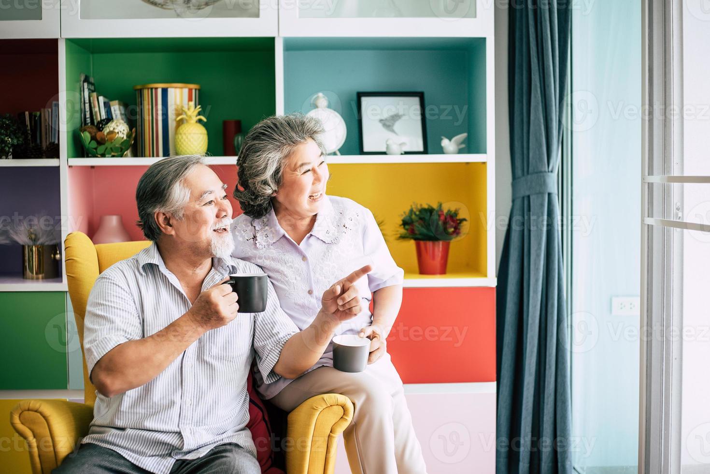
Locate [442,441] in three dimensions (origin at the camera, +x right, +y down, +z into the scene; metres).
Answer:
(0.34, 0.79, 2.30)

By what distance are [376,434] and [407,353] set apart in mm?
826

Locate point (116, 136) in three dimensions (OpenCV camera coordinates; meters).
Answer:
(-0.92, -0.39, 2.30)

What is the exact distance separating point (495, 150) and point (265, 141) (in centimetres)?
125

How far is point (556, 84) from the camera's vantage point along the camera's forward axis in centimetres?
230

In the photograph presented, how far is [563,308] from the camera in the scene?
7.71 feet

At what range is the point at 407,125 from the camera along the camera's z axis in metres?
2.53

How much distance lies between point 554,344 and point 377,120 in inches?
45.7

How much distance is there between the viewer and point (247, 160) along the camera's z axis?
69.6 inches

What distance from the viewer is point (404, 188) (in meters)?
2.66

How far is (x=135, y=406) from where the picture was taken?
1437mm

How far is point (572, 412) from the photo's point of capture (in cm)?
241

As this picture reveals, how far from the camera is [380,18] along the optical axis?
2.23 meters

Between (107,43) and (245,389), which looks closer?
(245,389)

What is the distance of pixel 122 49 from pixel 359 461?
192 cm

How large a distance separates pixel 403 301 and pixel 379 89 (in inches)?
37.8

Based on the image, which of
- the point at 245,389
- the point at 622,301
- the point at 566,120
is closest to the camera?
the point at 245,389

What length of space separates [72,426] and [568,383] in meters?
1.76

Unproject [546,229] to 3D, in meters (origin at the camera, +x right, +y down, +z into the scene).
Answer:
(0.75, -0.03, 2.34)

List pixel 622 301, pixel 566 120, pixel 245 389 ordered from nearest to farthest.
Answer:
1. pixel 245 389
2. pixel 622 301
3. pixel 566 120

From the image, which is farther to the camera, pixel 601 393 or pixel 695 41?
pixel 601 393

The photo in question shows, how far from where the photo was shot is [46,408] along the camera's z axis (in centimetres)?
143

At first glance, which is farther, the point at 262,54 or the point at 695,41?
the point at 262,54
